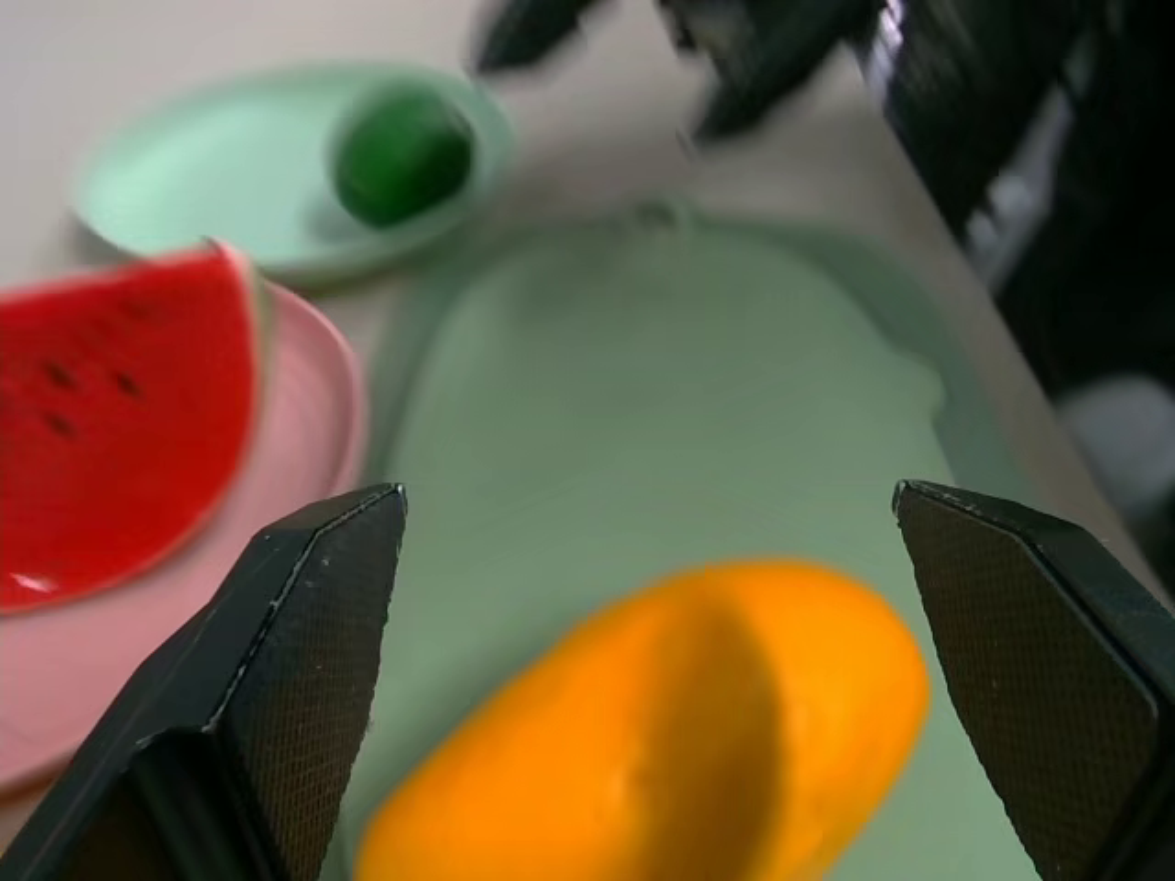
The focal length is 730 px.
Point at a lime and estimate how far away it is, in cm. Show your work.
Location: (406, 147)
Endpoints: (334, 186), (465, 120)
Apparent size = √((465 - 334)² + (186 - 120)²) = 147 px
Real size ≈ 6.2 cm
Distance = focal length × real size / apparent size = 730 × 6.2 / 147 = 30.8 cm
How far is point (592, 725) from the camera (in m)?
0.118
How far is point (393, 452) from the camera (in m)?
0.228
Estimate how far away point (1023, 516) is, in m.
0.079
